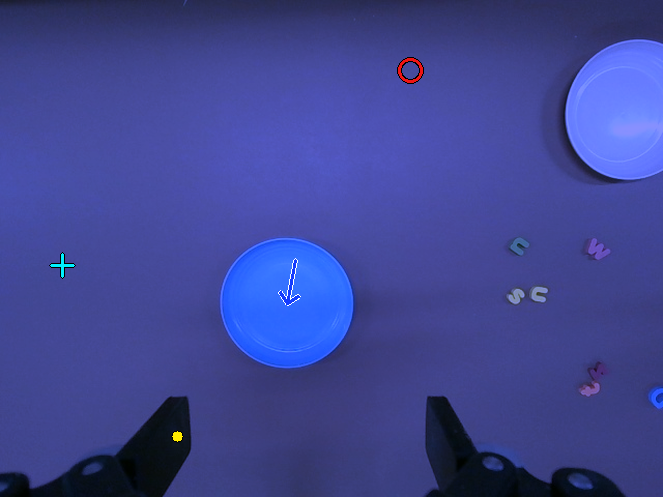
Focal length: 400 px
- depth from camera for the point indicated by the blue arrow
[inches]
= 24.3
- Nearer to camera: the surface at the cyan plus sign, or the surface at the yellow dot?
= surface at the yellow dot
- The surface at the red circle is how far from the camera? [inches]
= 23.3
